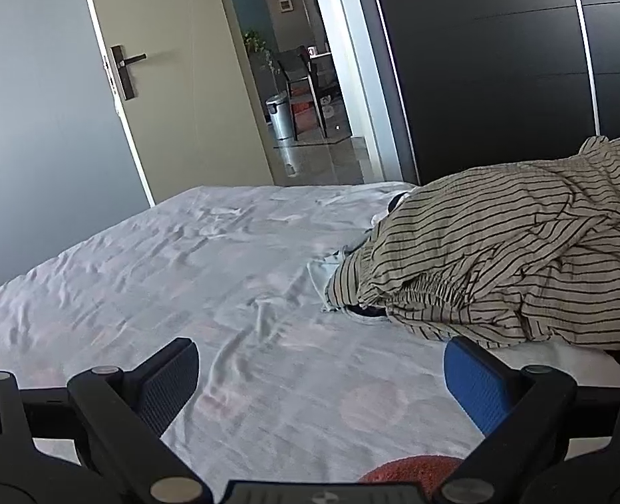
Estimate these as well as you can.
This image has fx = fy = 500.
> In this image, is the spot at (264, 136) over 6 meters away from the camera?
No
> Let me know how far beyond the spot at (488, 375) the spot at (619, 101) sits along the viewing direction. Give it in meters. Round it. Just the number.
1.3
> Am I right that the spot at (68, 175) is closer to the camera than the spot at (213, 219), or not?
No
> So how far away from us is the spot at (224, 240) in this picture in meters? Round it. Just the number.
1.0
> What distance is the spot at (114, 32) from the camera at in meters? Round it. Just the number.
1.9
